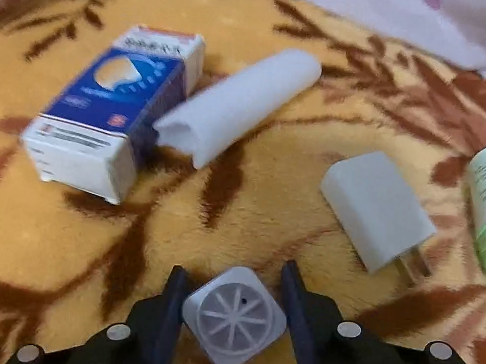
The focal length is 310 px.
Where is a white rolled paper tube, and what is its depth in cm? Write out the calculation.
Location: (243, 105)
Opposite edges: (221, 80), (256, 126)
Size in the image = √((256 − 221)² + (126 − 80)²) = 58 px
Actual size ≈ 3.0 cm
Distance from the camera = focal length × actual size / size in the image = 310 × 3.0 / 58 = 16.0 cm
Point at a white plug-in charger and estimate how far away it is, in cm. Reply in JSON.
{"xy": [377, 211], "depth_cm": 12.9}
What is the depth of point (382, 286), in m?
0.130
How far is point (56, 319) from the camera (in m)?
0.110
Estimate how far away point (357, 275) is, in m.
0.133
